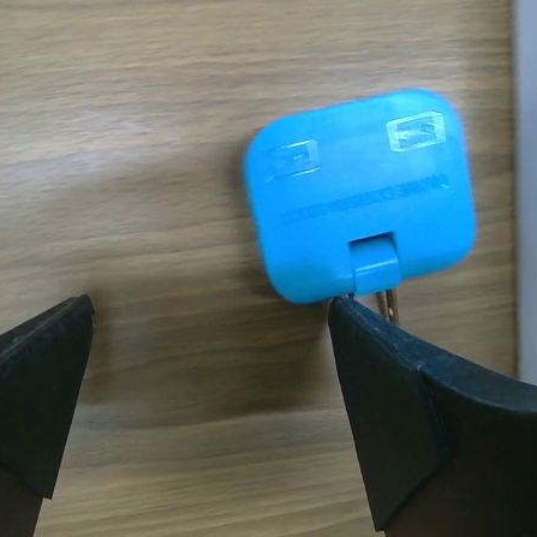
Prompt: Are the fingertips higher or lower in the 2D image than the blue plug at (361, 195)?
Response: lower

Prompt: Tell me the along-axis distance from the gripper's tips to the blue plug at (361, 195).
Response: 1.0 centimetres

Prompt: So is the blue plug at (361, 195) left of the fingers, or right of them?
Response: right

